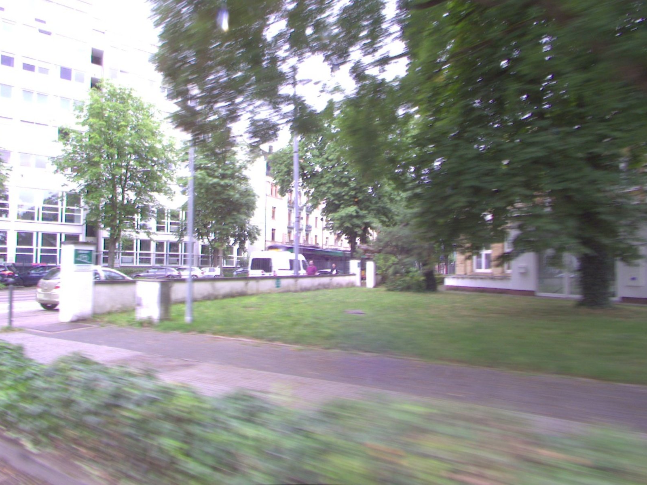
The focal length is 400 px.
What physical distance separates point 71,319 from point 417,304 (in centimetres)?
1030

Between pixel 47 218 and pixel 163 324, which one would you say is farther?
pixel 47 218

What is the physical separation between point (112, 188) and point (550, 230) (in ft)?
97.0

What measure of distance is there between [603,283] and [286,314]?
9.70 meters

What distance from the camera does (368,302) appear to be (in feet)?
47.8

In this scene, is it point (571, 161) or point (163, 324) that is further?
point (571, 161)

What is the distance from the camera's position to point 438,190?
9.69 metres

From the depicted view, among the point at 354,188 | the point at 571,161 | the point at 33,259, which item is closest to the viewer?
the point at 571,161

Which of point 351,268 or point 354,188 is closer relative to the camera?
point 351,268

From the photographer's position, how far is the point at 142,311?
8845 mm

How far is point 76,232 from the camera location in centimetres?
3613

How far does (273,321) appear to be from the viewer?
8865mm

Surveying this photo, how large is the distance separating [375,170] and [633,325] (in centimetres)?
625

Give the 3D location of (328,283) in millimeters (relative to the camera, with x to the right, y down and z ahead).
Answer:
(241, 2161, 21840)

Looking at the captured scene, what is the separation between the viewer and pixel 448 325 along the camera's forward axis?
855cm

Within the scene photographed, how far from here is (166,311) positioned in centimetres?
875

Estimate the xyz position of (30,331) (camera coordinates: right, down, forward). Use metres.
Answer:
(-6.05, 1.76, 7.81)

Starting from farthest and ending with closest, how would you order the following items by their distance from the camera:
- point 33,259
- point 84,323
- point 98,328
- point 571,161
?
point 33,259, point 571,161, point 84,323, point 98,328

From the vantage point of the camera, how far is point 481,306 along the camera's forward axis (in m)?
13.5

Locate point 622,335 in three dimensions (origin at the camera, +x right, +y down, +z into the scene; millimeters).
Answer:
(5340, 1611, 7420)

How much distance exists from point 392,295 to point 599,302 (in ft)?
25.6

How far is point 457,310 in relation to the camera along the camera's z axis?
12.4 metres

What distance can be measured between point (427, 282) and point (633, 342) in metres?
13.8
